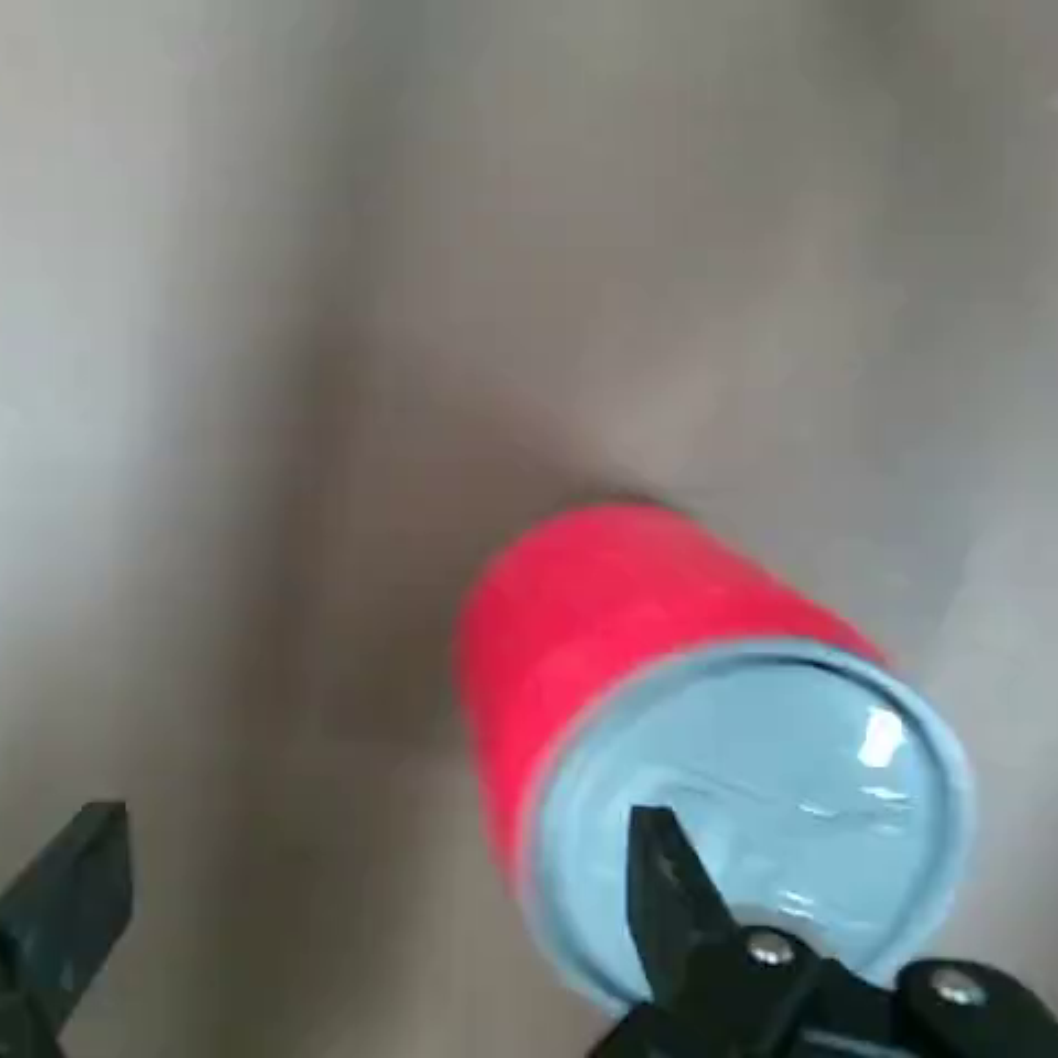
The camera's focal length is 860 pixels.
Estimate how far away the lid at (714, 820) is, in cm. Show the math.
Real size ≈ 16.1 cm
Edges: (534, 837), (971, 798)
Size in the image = √((971 - 534)² + (837 - 798)²) = 439 px
Distance = focal length · real size / size in the image = 860 · 16.1 / 439 = 31.5 cm
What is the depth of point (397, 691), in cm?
52.0
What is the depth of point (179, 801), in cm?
53.0
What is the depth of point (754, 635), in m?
0.30
